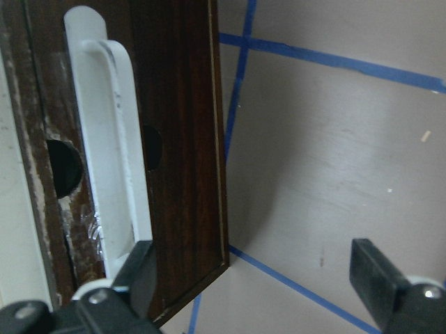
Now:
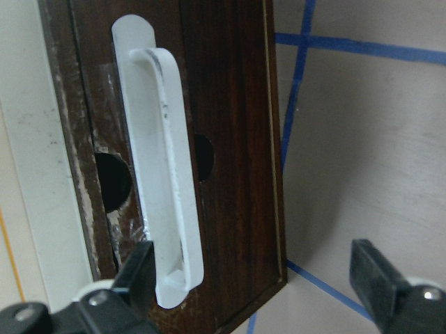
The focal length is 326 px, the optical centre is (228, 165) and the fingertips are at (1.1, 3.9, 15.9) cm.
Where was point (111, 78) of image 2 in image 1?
[63, 67]
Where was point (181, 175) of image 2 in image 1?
[133, 163]
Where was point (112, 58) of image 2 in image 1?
[64, 47]
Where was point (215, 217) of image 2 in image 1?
[163, 204]
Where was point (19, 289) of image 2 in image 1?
out of view
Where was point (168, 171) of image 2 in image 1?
[120, 159]
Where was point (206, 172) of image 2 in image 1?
[155, 161]
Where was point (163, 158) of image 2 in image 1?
[115, 146]
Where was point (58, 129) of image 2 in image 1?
[9, 114]
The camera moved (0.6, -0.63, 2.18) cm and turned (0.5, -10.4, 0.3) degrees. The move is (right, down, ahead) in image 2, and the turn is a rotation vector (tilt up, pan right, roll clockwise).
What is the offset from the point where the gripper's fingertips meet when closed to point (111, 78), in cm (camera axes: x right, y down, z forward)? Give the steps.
Match in image 1: (63, 67)
Lens distortion: small
With the camera's turn undone = (63, 67) rotated by (-0.5, 10.4, -0.3) degrees = (132, 77)
Parallax in x = 132 - 111 = 21 px
Pixels from centre = 132 - 228 = -96 px
Depth = (focal length * move right - pixels from centre * move ahead) / parallax = (326 * 0.6 - (-96) * 2.18) / 21 = (195.6 - (-209.28)) / 21 = 404.88 / 21 = 19.3 cm
Right of the camera = (x - centre x) * depth / focal length = (111 - 228) * 19.3 / 326 = -6.9 cm
Down from the camera = (y - centre y) * depth / focal length = (78 - 165) * 19.3 / 326 = -5.2 cm
Offset = (right, down, depth) - fingertips = (-6.9, -5.2, 19.3) - (1.1, 3.9, 15.9) = (-8.0, -9.1, 3.4) cm
Between the fingers? no
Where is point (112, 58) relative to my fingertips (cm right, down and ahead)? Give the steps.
Match in image 1: (64, 47)
Lens distortion: small
With the camera's turn undone = (64, 47) rotated by (-0.5, 10.4, -0.3) degrees = (132, 59)
Parallax in x = 132 - 112 = 20 px
Pixels from centre = 132 - 228 = -96 px
Depth = (focal length * move right - pixels from centre * move ahead) / parallax = (326 * 0.6 - (-96) * 2.18) / 20 = (195.6 - (-209.28)) / 20 = 404.88 / 20 = 20.2 cm
Right of the camera = (x - centre x) * depth / focal length = (112 - 228) * 20.2 / 326 = -7.2 cm
Down from the camera = (y - centre y) * depth / focal length = (58 - 165) * 20.2 / 326 = -6.6 cm
Offset = (right, down, depth) - fingertips = (-7.2, -6.6, 20.2) - (1.1, 3.9, 15.9) = (-8.3, -10.5, 4.3) cm
Between the fingers? no
